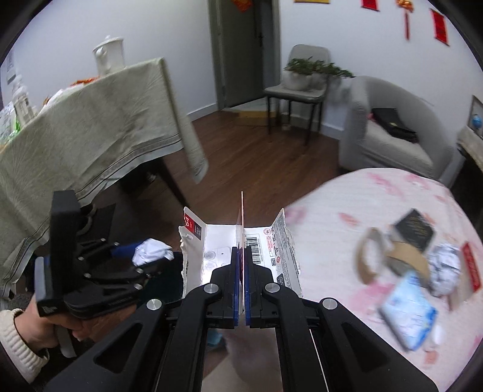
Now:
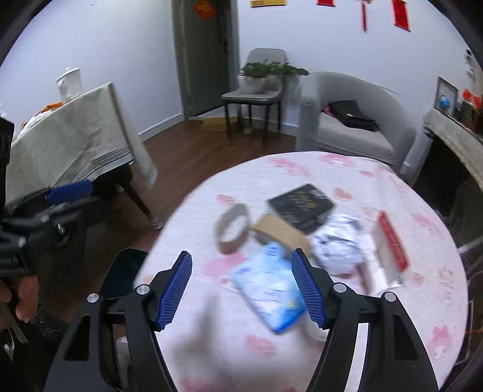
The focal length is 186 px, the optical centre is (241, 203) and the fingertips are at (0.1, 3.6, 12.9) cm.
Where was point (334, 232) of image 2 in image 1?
[446, 261]
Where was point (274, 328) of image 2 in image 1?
[411, 347]
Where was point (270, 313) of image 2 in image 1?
[412, 336]
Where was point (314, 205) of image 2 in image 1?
[425, 233]
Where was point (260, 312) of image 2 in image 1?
[402, 336]
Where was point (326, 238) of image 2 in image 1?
[439, 266]
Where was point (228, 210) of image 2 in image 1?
[365, 236]
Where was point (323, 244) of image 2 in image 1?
[437, 270]
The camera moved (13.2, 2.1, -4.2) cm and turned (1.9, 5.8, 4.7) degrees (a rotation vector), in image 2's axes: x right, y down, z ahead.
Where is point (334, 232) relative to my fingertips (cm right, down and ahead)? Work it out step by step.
Same point in image 1: (446, 261)
Lens distortion: too large to triangulate
Depth ≈ 16.2 cm
Right of the camera ≈ 9.0 cm
Down from the camera ≈ 2.8 cm
From the fingertips = (right, down, depth) - fingertips = (9.0, 2.8, 16.2) - (0.1, 3.6, 12.9) = (8.9, -0.8, 3.3) cm
Would the fingertips close on that exact spot? no
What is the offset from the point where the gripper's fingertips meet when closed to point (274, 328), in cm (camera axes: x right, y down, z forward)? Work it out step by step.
Same point in image 1: (411, 347)
Lens distortion: too large to triangulate
Depth ≈ 12.4 cm
Right of the camera ≈ 2.7 cm
Down from the camera ≈ 10.1 cm
From the fingertips = (right, down, depth) - fingertips = (2.7, 10.1, 12.4) - (0.1, 3.6, 12.9) = (2.6, 6.5, -0.5) cm
Would the fingertips close on that exact spot? no
